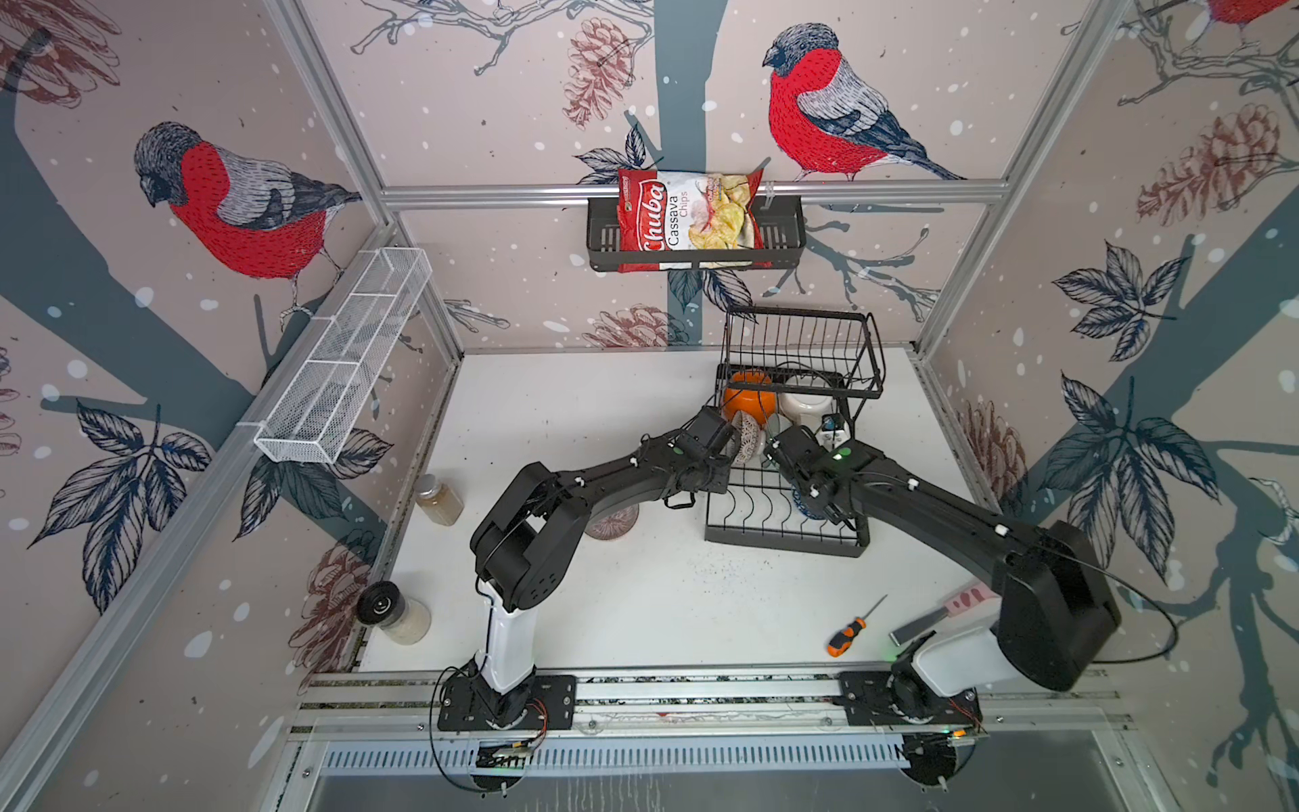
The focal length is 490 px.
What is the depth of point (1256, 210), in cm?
54.8
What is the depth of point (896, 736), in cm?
72.2
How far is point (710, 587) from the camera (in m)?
0.864
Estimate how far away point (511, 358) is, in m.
1.236
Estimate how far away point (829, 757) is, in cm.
70.6
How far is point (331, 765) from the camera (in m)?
0.705
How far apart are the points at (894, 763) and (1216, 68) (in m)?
0.987
